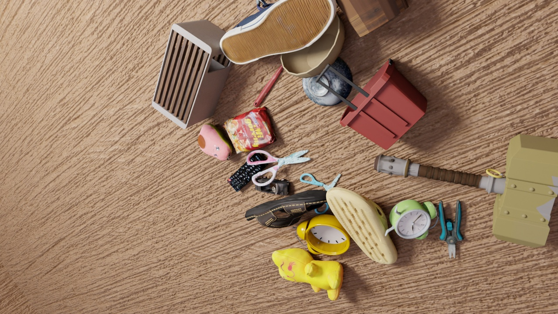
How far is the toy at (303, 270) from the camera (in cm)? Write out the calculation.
Opposite edges: (272, 253), (342, 284)
True span across the line of sight ≈ 20.3 cm
Span in pixels = sqrt((342 - 272)^2 + (284 - 253)^2) = 77 px
Focal length ≈ 400 px
Distance from the camera = focal length * true span / span in pixels = 400 * 20.3 / 77 = 105.5 cm
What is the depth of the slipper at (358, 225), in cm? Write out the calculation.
Opposite edges: (334, 187), (393, 263)
True span across the line of sight ≈ 22.5 cm
Span in pixels = sqrt((393 - 334)^2 + (263 - 187)^2) = 96 px
Distance from the camera = focal length * true span / span in pixels = 400 * 22.5 / 96 = 93.8 cm
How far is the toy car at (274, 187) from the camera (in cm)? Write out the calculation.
Opposite edges: (254, 185), (289, 189)
True span across the line of sight ≈ 9.1 cm
Span in pixels = sqrt((289 - 254)^2 + (189 - 185)^2) = 35 px
Distance from the camera = focal length * true span / span in pixels = 400 * 9.1 / 35 = 104.0 cm
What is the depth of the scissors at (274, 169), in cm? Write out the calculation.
Opposite edges: (252, 176), (309, 160)
True span across the line of sight ≈ 15.1 cm
Span in pixels = sqrt((309 - 252)^2 + (176 - 160)^2) = 59 px
Distance from the camera = focal length * true span / span in pixels = 400 * 15.1 / 59 = 102.4 cm
